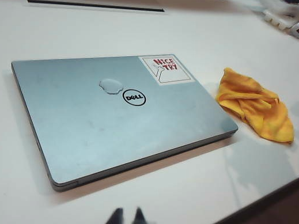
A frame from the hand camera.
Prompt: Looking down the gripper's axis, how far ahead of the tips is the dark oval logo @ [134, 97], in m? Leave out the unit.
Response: 0.33

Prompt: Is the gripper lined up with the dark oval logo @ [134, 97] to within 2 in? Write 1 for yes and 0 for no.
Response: 0

